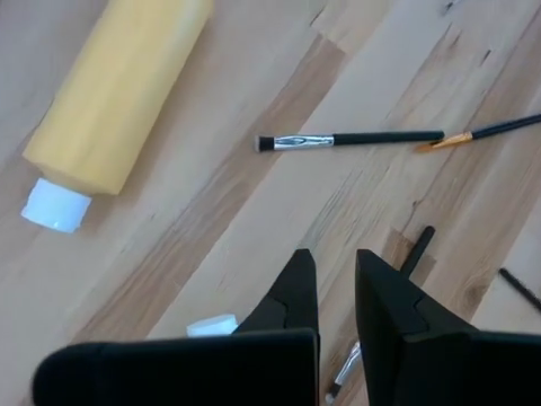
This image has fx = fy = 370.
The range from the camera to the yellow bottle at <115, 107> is 7.8 inches.
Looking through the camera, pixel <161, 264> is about 9.1 inches away.
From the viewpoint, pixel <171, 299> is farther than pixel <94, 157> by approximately 1.3 inches.
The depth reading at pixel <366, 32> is 10.3 inches.
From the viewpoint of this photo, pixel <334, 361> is 9.1 inches away.
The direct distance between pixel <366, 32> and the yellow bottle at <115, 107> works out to 7.1 inches.
